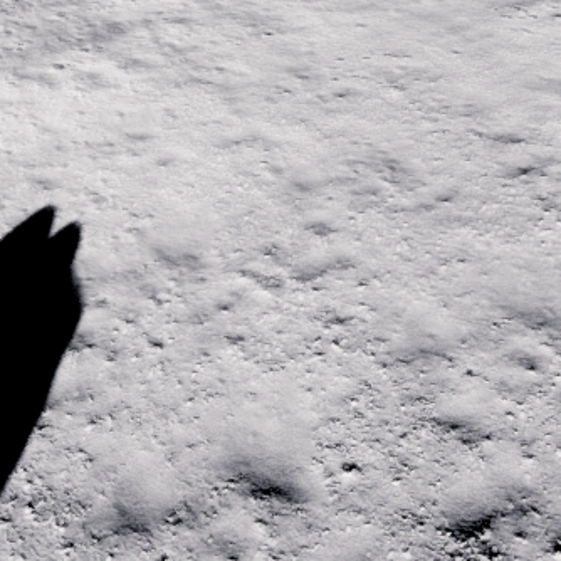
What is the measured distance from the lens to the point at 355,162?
10370mm

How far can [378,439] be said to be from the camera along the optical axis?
703cm

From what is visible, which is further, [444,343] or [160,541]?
[444,343]

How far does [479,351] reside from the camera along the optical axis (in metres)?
7.37

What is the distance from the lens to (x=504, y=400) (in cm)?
691

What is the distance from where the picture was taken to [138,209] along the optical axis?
35.1 ft

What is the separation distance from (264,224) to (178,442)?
12.7ft

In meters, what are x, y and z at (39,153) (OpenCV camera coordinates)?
(-5.19, -2.86, 12.14)

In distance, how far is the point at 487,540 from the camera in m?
6.04

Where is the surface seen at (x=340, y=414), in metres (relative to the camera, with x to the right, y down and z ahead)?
(0.82, 1.66, 7.34)

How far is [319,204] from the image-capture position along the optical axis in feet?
32.2

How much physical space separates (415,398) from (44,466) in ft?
15.8

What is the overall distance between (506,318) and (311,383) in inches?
114

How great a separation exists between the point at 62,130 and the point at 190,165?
3.54m

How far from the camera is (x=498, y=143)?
981 centimetres

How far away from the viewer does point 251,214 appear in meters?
10.0

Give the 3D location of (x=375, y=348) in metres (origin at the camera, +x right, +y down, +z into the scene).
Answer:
(1.38, 0.91, 7.78)

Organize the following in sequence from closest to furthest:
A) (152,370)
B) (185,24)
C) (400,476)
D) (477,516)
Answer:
(477,516) → (400,476) → (152,370) → (185,24)

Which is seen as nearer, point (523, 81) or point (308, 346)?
point (308, 346)

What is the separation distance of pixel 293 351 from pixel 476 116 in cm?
632

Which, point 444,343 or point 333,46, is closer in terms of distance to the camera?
point 444,343

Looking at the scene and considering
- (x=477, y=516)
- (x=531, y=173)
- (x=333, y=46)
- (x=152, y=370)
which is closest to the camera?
(x=477, y=516)

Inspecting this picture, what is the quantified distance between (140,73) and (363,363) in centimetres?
982
